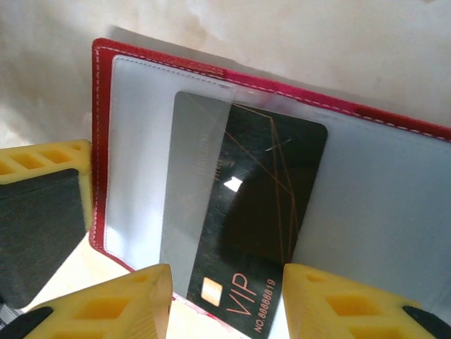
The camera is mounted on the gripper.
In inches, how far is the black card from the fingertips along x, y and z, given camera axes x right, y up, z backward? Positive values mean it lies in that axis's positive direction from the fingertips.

[0.6, 1.7, 0.2]

